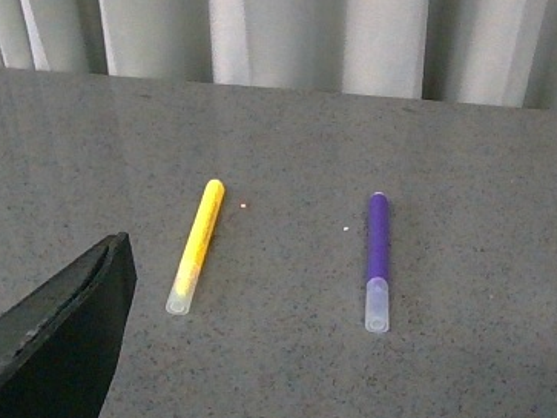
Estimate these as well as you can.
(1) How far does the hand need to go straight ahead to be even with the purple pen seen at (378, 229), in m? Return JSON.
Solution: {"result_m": 0.291}
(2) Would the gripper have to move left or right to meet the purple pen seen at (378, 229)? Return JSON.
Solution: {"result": "right"}
